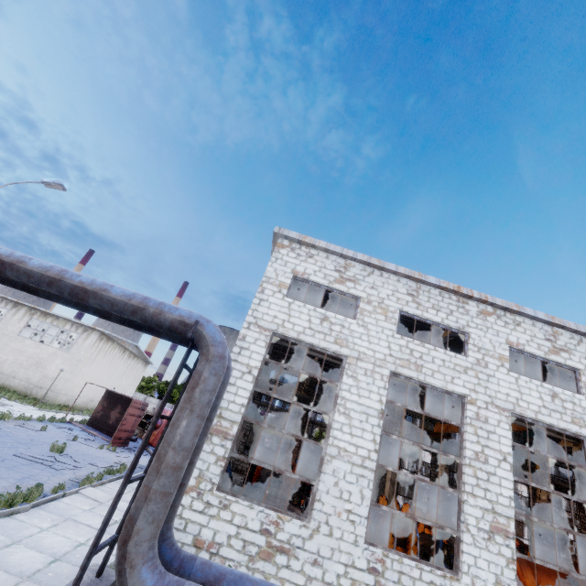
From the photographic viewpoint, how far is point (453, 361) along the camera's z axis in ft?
36.3

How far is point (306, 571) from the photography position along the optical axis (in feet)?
26.1

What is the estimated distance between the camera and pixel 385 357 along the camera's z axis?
1083cm

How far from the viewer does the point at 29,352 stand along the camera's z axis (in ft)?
95.4

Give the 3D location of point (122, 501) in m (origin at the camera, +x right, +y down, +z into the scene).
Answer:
(-6.30, 7.68, 10.80)

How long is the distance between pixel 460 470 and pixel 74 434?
73.2 feet

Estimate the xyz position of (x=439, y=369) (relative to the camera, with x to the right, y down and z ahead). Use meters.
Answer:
(5.42, 2.84, 10.87)

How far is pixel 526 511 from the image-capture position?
15.3 m

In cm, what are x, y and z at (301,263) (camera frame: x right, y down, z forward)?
(36, -124, 1219)

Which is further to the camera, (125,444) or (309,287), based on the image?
(125,444)

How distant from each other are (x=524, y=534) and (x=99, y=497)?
2239 inches

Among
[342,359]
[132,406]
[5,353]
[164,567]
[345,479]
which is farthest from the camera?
[5,353]

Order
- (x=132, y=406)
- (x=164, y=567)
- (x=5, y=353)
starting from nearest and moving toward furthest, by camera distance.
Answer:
1. (x=164, y=567)
2. (x=132, y=406)
3. (x=5, y=353)

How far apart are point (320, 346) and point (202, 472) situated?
17.7 feet

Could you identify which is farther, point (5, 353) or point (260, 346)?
point (5, 353)

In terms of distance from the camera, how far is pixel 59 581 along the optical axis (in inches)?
223

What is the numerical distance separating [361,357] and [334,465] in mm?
3614

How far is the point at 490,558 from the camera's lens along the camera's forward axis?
8547 mm

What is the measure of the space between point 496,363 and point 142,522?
1219 centimetres

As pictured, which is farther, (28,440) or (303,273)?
(28,440)

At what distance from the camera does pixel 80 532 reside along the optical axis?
25.2 feet

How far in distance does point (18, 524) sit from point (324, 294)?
540 inches

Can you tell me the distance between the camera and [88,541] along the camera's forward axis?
7402 mm
